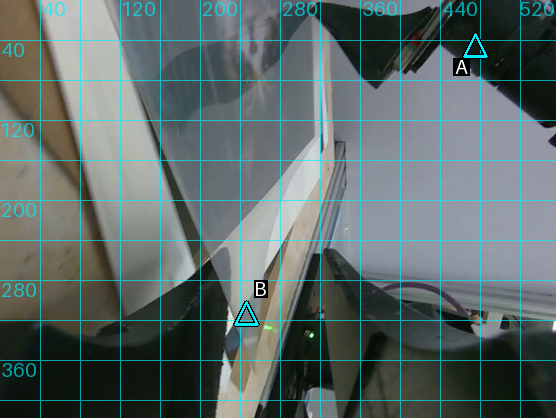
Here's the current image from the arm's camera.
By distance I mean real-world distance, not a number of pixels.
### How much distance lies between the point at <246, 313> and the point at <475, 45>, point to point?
9.6 inches

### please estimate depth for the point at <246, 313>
9.1 inches

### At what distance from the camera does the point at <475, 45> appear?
10.5 inches

